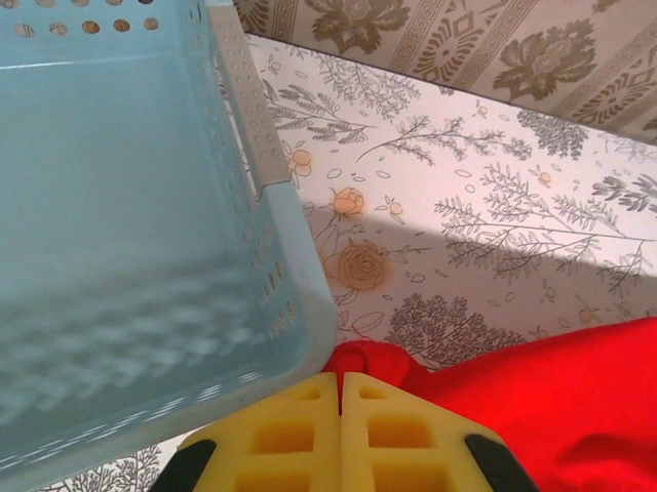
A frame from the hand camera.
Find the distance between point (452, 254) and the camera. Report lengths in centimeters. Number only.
24.0
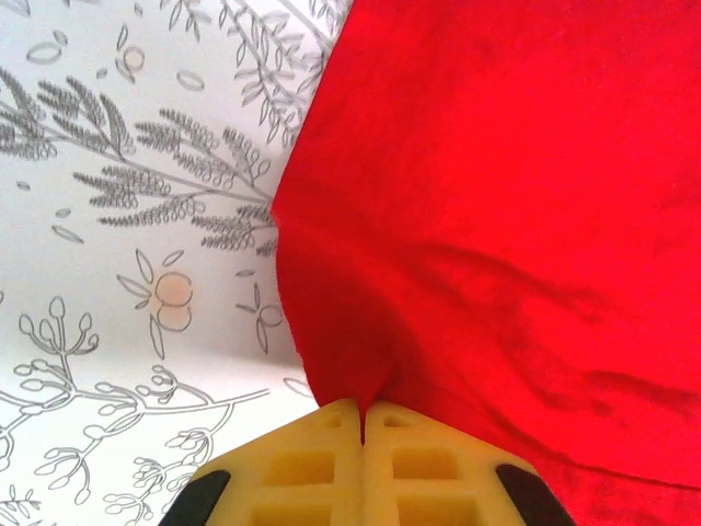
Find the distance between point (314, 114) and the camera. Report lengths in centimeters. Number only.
12.9
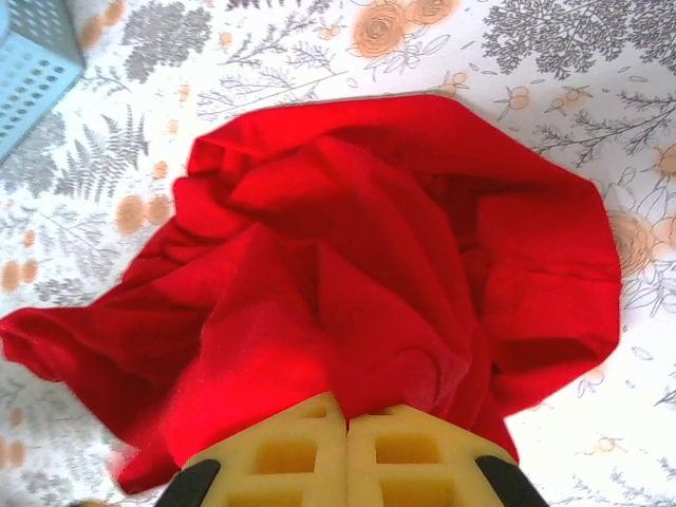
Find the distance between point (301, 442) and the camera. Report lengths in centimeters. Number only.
7.1
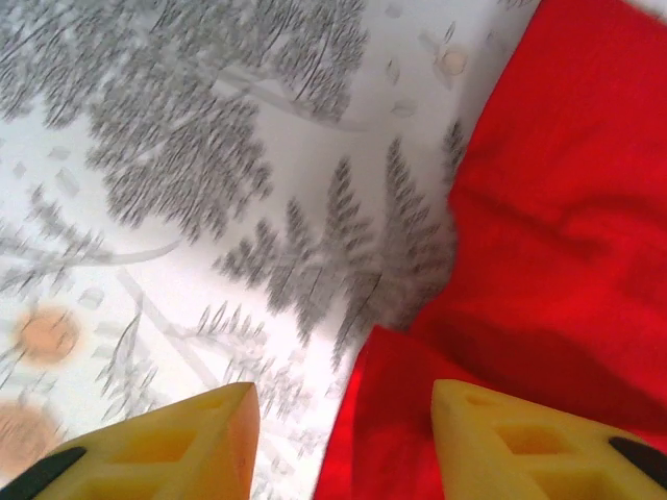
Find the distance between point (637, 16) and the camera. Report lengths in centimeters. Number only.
12.2
